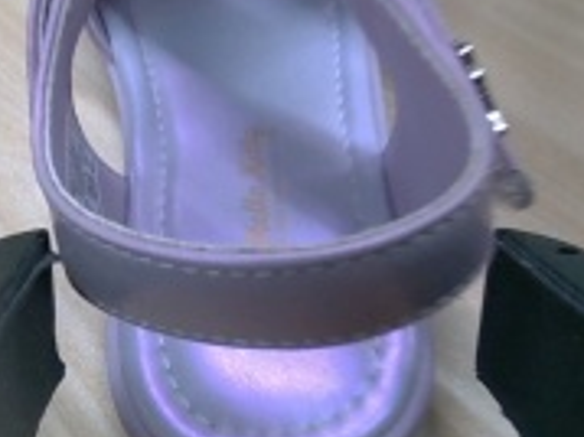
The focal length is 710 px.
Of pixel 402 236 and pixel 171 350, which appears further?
pixel 171 350

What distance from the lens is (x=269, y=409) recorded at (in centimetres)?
9.9

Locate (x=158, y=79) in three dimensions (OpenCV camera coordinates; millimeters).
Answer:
(-28, -29, 145)

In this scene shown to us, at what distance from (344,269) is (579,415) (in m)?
0.030

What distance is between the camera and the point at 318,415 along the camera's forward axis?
0.098 metres

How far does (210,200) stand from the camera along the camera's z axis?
121 millimetres

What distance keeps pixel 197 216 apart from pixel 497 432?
0.062 meters

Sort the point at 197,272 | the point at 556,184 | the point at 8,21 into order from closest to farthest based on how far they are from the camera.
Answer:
the point at 197,272, the point at 556,184, the point at 8,21

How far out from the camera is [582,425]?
79 mm

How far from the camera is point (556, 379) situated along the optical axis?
84 millimetres

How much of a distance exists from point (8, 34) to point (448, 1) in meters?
0.113

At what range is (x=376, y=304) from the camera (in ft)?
0.257

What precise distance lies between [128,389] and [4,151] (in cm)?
7.4

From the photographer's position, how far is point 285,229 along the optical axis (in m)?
0.114

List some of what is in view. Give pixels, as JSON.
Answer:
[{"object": "small metal buckle", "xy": [484, 92]}, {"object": "lilac sandal", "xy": [256, 171]}]

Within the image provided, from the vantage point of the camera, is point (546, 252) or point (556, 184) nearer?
point (546, 252)

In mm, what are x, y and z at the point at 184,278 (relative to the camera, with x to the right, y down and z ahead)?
(-12, 6, 75)

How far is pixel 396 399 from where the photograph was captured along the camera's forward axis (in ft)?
0.348
